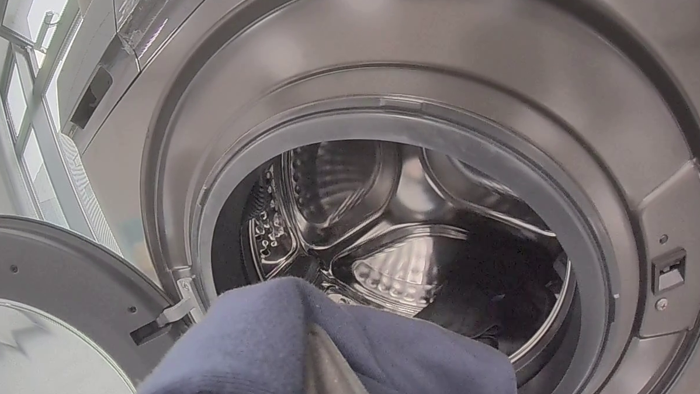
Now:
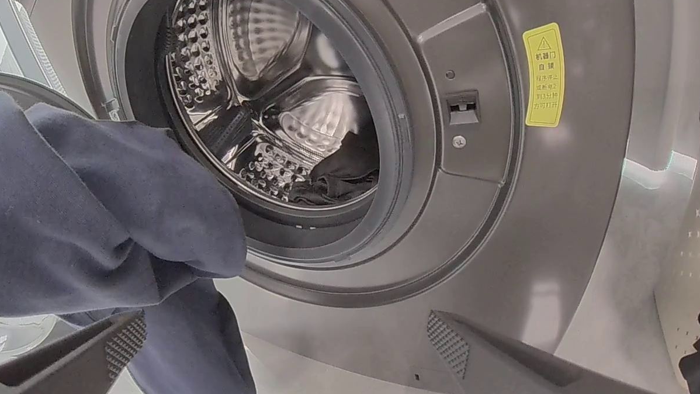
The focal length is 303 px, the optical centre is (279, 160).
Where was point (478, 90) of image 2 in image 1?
[685, 249]
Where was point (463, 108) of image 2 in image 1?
[668, 269]
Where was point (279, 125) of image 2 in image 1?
[351, 275]
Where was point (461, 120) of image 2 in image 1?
[667, 283]
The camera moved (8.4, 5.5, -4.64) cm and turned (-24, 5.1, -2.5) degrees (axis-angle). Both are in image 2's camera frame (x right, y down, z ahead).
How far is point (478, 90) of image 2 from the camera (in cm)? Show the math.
In image 1: (685, 249)
Lens distortion: too large to triangulate
Depth ≈ 14.7 cm
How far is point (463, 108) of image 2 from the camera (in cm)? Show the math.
In image 1: (668, 269)
Lens distortion: too large to triangulate
Depth ≈ 15.8 cm
